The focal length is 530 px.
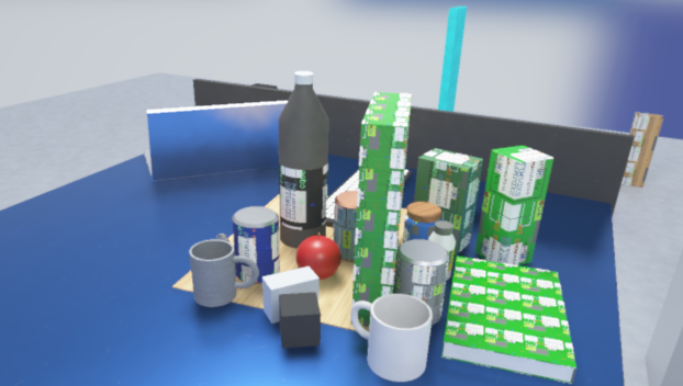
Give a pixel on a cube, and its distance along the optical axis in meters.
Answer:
(300, 319), 0.700 meters

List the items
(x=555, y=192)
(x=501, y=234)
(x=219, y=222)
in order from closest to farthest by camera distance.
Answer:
(x=501, y=234), (x=219, y=222), (x=555, y=192)

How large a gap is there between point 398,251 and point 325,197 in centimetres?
24.7

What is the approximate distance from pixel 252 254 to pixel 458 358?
345 millimetres

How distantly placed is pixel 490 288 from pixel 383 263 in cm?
21.2

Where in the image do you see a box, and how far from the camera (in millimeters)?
(379,197), 680 millimeters

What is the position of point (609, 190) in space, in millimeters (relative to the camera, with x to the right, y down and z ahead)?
(616, -6, 1219)

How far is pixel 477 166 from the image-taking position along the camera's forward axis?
3.059 ft

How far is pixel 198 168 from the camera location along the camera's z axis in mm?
1263

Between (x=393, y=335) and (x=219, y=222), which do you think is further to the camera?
(x=219, y=222)

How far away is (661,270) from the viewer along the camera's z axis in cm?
253.2

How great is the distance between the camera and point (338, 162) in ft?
4.646

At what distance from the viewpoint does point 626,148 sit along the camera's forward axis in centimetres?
117.6

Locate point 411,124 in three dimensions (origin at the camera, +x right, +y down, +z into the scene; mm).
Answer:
(178, -175, 1357)

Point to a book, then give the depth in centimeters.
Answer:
[508,320], 74.8 centimeters

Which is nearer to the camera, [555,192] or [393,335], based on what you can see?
[393,335]

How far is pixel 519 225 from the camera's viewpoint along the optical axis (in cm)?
90.6

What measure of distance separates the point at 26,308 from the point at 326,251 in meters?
0.457

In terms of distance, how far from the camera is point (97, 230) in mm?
1009

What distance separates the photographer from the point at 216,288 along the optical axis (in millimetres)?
781
